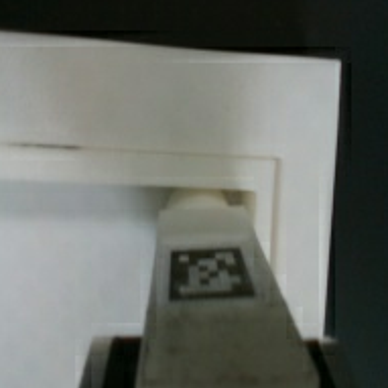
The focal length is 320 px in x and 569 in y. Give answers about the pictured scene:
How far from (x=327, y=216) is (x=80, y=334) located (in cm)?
11.0

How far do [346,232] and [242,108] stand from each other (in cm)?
7.2

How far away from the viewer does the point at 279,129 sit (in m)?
0.12

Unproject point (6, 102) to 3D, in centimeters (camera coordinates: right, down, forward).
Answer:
(-6.2, -1.7, 10.6)

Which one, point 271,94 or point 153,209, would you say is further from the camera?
point 153,209

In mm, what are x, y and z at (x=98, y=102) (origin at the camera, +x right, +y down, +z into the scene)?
(-32, -17, 109)

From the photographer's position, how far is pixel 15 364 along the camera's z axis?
147 millimetres

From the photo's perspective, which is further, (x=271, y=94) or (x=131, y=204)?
(x=131, y=204)

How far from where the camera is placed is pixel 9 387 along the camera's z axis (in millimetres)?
148

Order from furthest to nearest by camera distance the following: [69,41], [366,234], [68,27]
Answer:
[366,234] > [68,27] > [69,41]

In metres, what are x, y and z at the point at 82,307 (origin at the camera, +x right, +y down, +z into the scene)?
(-0.051, 0.029, 0.146)

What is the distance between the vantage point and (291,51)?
0.457ft

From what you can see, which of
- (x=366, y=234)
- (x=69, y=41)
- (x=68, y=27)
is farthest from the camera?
(x=366, y=234)

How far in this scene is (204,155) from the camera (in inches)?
4.49

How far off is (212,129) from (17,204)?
87 mm

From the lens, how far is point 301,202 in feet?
0.39

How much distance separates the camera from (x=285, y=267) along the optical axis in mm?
122

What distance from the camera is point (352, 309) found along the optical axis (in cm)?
15.7

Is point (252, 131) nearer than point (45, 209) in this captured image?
Yes

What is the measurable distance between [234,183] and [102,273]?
0.219ft

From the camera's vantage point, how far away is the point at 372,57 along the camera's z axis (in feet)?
0.47

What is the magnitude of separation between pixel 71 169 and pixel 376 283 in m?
0.14

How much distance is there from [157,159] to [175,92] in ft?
0.05
